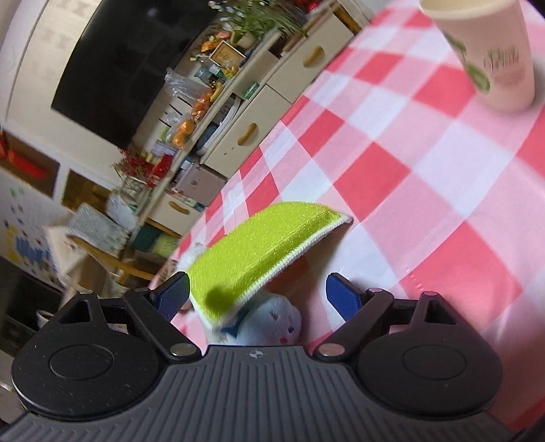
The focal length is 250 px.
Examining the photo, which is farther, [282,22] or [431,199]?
[282,22]

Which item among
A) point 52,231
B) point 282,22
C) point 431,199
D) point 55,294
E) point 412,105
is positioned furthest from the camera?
point 55,294

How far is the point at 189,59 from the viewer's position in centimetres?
120.4

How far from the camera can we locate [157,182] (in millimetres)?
1358

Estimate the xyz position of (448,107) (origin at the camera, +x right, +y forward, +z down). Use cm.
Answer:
(15.4, 15.0, -9.3)

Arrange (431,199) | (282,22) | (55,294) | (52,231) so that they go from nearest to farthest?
(431,199)
(282,22)
(52,231)
(55,294)

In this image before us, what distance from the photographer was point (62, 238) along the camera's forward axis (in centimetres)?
135.7

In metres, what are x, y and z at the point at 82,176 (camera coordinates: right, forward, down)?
(-1.338, 1.596, -0.339)

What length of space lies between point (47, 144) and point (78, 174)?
1.217ft

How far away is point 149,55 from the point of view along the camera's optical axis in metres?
1.126

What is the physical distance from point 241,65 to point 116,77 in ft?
2.491

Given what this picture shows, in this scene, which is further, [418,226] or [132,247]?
[132,247]

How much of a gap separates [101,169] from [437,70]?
6.234 feet

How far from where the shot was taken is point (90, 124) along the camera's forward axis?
1.290 m

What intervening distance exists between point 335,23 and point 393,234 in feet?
4.235

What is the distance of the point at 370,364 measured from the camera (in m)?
0.050

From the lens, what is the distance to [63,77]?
41.60 inches

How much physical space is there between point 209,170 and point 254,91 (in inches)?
18.67

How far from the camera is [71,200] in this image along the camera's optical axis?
1703 millimetres

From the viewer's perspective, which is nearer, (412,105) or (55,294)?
(412,105)

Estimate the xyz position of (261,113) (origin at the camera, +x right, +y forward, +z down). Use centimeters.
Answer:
(1.7, 118.7, -53.6)

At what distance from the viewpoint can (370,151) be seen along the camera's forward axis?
207 millimetres

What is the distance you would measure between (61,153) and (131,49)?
935 mm
